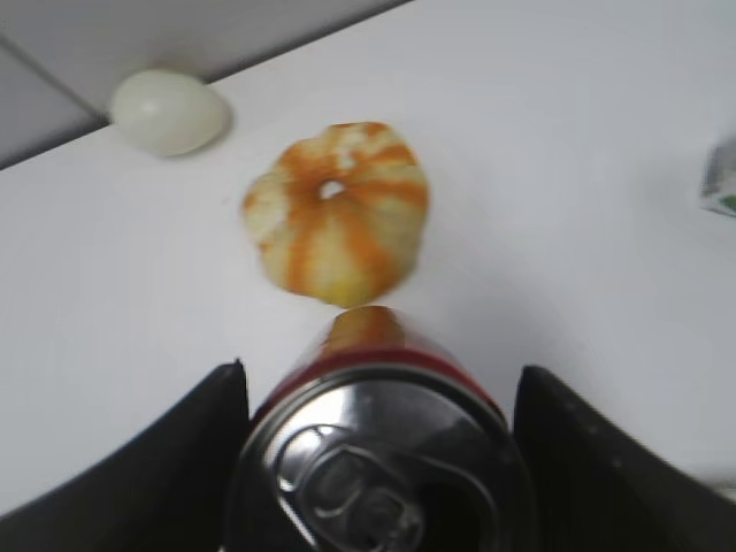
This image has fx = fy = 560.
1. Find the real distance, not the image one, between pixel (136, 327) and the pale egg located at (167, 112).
4.9 in
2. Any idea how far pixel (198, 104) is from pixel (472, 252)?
6.9 in
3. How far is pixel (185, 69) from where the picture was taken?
13.2 in
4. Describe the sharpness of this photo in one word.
Blurry
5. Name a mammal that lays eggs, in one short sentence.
The platypus is a mammal that lays eggs.
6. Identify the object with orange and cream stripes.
It looks like a small decorative pumpkin or gourd.
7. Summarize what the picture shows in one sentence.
Dark gripper fingers are around a shiny can-like object with a metallic end, on a white surface that also holds a striped orange and cream gourd-like object and a pale egg-shaped object.
